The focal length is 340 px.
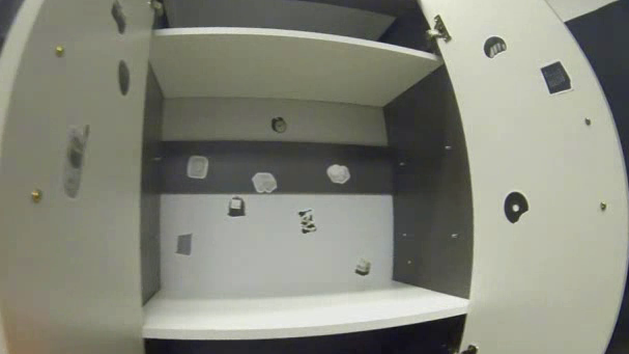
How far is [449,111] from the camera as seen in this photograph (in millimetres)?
525

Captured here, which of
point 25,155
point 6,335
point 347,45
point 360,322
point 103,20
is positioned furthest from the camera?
point 347,45

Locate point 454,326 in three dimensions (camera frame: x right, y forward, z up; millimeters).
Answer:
(243, 448, -249)

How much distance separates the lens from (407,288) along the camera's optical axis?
59.9cm

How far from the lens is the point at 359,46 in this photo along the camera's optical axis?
0.498m

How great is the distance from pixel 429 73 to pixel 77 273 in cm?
62.8

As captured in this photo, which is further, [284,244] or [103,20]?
[284,244]

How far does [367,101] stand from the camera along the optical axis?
730 mm

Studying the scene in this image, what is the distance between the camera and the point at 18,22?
10.0cm

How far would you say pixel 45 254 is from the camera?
0.398 ft

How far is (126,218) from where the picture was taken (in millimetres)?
280

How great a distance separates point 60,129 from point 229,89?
1.650 ft

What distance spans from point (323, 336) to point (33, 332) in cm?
62.5

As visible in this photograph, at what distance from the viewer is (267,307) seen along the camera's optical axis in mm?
461

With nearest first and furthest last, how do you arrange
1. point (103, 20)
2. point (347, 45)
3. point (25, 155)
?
1. point (25, 155)
2. point (103, 20)
3. point (347, 45)

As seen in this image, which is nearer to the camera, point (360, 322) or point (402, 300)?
point (360, 322)

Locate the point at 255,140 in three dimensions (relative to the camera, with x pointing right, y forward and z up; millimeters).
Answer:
(-114, 646, 82)

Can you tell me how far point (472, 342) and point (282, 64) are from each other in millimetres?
579

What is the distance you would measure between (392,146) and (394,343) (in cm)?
47.5

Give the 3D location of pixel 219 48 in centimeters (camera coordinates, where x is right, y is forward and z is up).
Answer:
(-13.3, 46.8, 23.2)

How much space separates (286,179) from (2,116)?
1.867 feet

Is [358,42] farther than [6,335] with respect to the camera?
Yes

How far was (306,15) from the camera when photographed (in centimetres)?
61.6
